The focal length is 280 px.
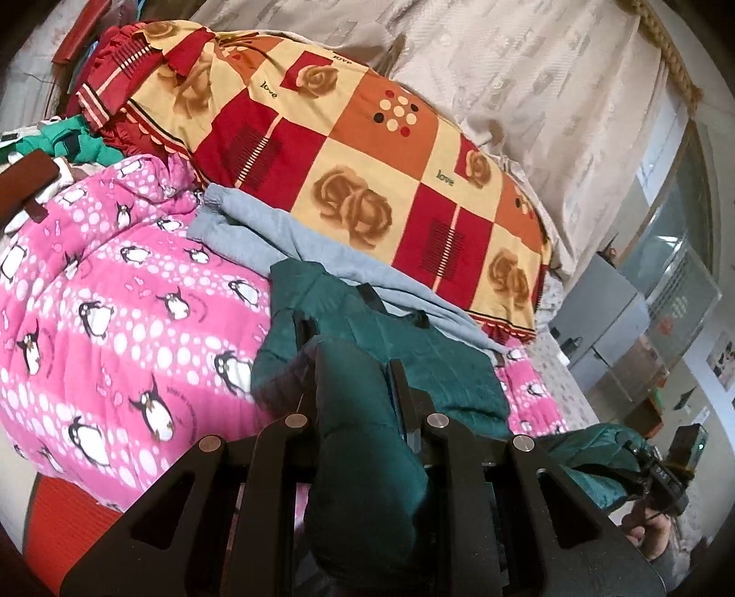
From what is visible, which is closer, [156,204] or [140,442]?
[140,442]

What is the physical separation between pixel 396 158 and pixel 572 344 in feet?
3.195

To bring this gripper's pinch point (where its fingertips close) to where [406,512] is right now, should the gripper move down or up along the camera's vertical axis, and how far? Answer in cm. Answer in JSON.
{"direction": "down", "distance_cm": 1.7}

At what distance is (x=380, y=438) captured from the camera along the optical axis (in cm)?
7.3

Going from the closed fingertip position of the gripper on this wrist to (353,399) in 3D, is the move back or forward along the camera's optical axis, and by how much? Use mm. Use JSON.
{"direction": "back", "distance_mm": 44}

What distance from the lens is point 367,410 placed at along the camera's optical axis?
0.082 metres

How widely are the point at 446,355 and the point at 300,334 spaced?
0.698 feet

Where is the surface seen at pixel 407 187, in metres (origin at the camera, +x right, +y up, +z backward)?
(0.110, 0.289, -0.673)

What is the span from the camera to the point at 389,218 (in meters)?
0.666

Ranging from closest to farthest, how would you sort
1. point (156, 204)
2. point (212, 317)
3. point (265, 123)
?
point (212, 317), point (156, 204), point (265, 123)

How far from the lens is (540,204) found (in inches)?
33.42

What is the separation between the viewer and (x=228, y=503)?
0.057 meters

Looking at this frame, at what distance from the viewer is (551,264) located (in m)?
0.904

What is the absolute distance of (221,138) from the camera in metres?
0.468

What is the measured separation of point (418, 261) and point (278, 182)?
39.0 cm

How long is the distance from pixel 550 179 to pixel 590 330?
0.733m

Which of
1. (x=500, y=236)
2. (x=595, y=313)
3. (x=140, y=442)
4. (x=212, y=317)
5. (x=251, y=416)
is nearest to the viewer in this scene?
(x=140, y=442)

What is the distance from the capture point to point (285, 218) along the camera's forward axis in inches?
21.32

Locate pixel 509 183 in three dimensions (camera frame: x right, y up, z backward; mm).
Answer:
(481, 389, -786)

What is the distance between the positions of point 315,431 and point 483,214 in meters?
0.817

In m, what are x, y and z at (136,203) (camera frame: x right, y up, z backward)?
(-0.392, 0.168, -0.348)

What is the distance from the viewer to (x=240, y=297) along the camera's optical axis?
1.198 feet

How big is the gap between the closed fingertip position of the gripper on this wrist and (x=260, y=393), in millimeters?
176

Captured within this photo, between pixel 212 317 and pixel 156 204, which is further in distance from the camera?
pixel 156 204

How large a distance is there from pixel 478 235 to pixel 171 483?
83.4 centimetres

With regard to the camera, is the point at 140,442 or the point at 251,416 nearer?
the point at 140,442

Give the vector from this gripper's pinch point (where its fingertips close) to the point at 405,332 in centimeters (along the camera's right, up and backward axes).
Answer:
(5.8, -1.0, -26.2)
